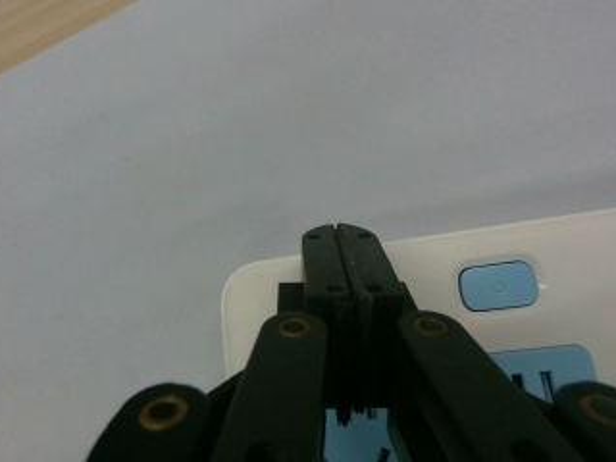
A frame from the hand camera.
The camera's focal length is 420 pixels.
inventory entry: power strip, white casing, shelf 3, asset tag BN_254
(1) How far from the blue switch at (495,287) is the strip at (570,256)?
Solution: approximately 20 millimeters
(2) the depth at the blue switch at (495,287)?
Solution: approximately 105 millimeters
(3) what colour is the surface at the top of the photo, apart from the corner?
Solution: it's a pale grey.
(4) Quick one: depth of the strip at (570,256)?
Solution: approximately 103 millimeters
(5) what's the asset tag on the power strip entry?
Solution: it's BN_254
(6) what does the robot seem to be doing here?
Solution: it seems to be reaching down to the white panel with its gripper, maybe to work with the slots or the button.
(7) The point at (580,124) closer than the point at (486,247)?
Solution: no
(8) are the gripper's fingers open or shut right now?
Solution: the fingers look closed, with their tips together.
